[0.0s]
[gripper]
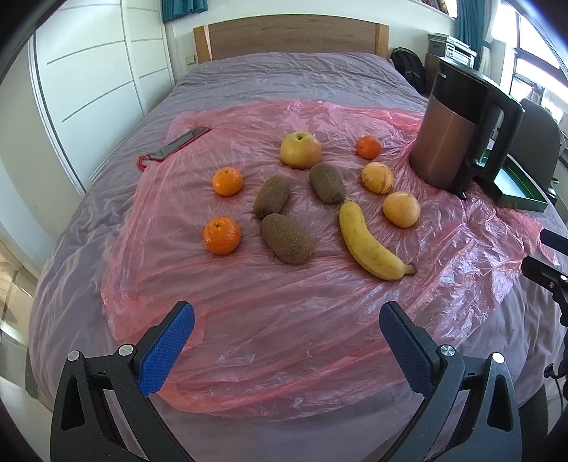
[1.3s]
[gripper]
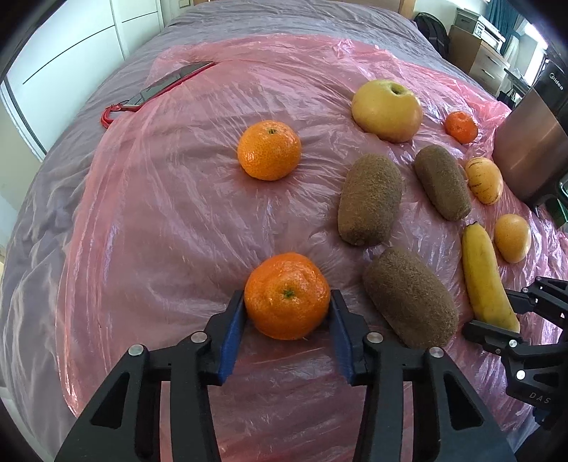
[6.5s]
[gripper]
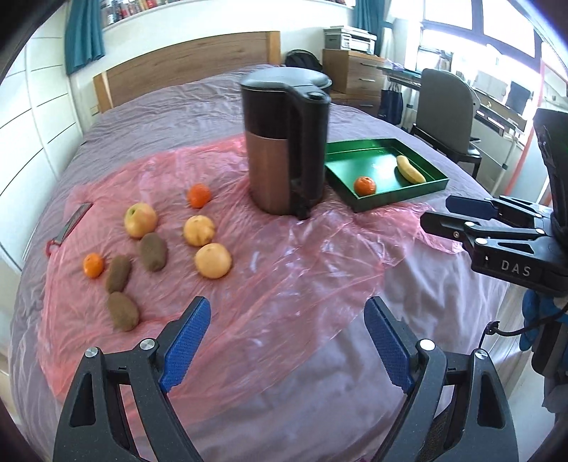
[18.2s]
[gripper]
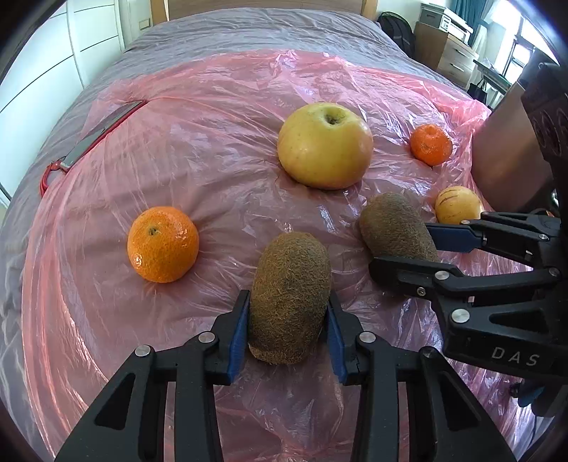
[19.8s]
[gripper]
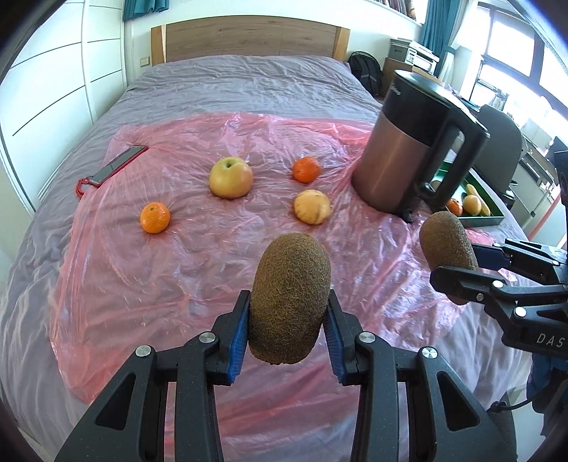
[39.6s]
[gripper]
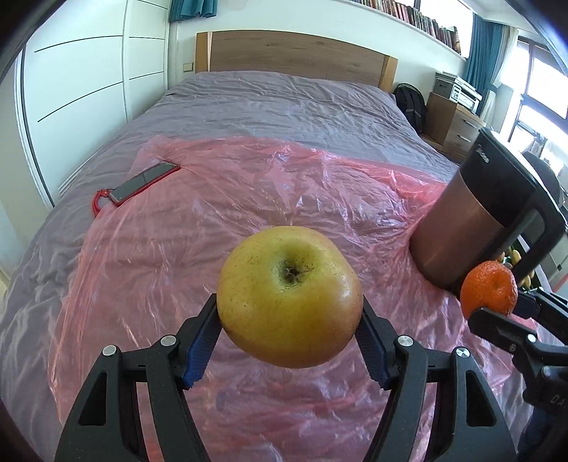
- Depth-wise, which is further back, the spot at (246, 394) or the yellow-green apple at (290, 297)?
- The spot at (246, 394).
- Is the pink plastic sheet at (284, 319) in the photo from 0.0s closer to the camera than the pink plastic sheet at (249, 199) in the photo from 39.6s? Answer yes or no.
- Yes.
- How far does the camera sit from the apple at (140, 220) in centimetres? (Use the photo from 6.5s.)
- About 32.9 centimeters.
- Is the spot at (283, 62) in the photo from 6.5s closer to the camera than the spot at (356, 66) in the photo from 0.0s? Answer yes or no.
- No.
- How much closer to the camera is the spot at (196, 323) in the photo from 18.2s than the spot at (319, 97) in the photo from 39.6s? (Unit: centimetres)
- 91.0 centimeters.
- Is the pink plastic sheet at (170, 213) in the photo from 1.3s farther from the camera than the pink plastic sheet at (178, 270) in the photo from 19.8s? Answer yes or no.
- No.
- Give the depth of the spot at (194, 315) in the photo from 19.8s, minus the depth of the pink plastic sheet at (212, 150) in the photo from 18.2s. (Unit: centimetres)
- 4.7 centimeters.
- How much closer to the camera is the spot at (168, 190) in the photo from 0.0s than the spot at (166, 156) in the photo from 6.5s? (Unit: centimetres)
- 16.7 centimeters.
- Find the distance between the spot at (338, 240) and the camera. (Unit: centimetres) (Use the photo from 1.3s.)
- About 13.4 centimeters.
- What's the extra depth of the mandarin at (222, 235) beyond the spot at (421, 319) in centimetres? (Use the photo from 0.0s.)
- About 7.2 centimeters.
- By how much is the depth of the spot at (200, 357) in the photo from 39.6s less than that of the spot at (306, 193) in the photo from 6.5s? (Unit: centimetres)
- 21.2 centimeters.
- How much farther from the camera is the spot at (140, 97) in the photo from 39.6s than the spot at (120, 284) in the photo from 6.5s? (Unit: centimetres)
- 65.2 centimeters.
